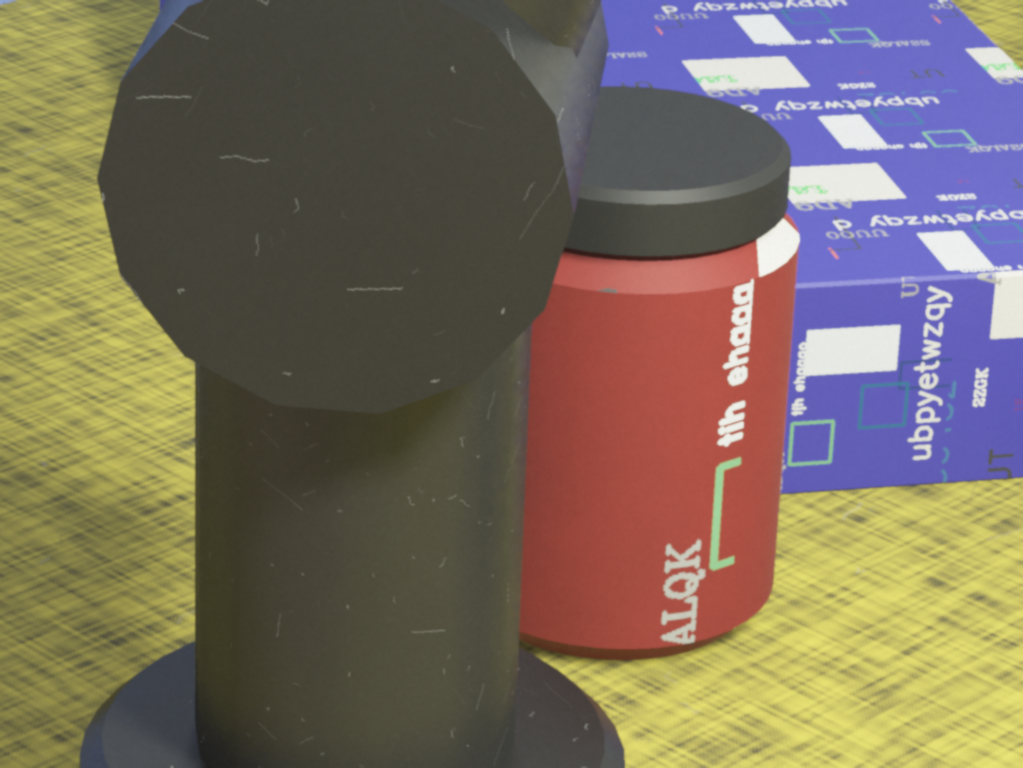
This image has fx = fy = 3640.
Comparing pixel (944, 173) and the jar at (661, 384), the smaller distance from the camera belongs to the jar at (661, 384).
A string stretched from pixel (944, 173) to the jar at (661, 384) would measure 17.5 cm.
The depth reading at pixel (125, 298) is 92.5 cm.
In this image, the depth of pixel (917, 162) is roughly 88.6 cm.
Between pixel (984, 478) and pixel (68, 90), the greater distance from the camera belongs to pixel (68, 90).
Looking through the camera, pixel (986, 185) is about 87.4 cm away.
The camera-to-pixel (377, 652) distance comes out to 62.1 cm.
